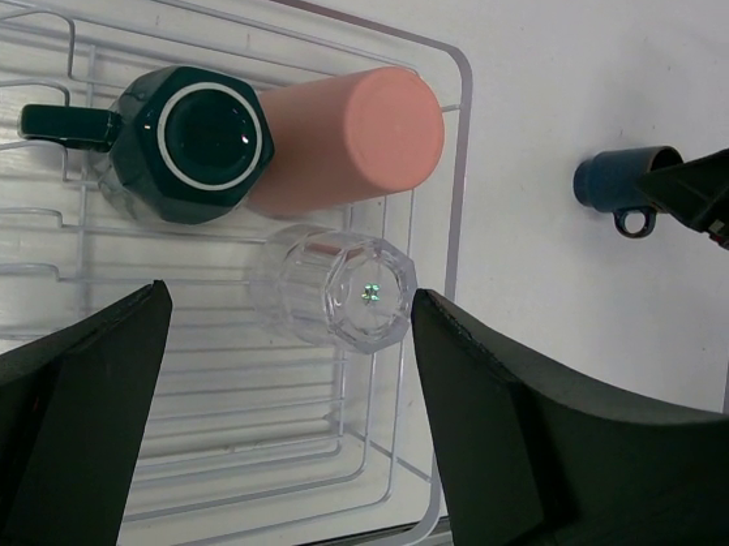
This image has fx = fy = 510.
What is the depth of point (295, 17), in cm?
38.0
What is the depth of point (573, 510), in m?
0.06
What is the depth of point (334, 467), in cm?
41.9
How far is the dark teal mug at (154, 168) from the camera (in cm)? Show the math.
True size ≈ 6.4 cm
Endpoints: (132, 84), (168, 220)
Size in pixels = √((168 − 132)² + (220 − 84)²) = 141 px
Depth = focal length × true size / size in pixels = 510 × 6.4 / 141 = 23.1 cm
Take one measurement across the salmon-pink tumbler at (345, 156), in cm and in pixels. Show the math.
True size ≈ 6.5 cm
Endpoints: (329, 78), (354, 200)
Size in pixels = √((354 − 329)² + (200 − 78)²) = 125 px
